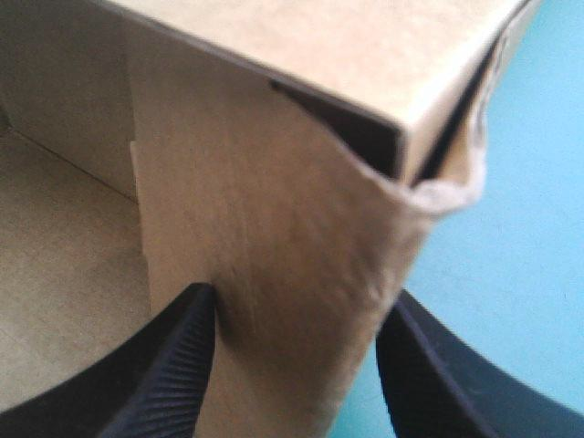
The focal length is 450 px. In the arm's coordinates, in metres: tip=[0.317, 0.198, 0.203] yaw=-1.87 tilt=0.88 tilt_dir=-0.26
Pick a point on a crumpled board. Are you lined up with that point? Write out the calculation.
Crumpled board: pixel (292, 273)
Spot straight below the gripper: (296, 316)
Gap right in the image ≈ 0.000 m
Gap up in the image ≈ 0.000 m
Image right, in the arm's axes = (cos(yaw), sin(yaw)) = (cos(-1.87), sin(-1.87)) = (-0.295, -0.956)
Image up, in the arm's axes = (-sin(yaw), cos(yaw)) = (0.956, -0.295)
Move = gap right · image right + gap up · image up = 0.000 · (-0.295, -0.956) + 0.000 · (0.956, -0.295) = (0.000, 0.000) m
Target = tip + move = (0.317, 0.198) + (0.000, 0.000) = (0.317, 0.198) m
Length of the move = √(0.000² + 0.000²) = 0.000 m
Lined up (within 0.02 m)? 0.000 < 0.02, so yes
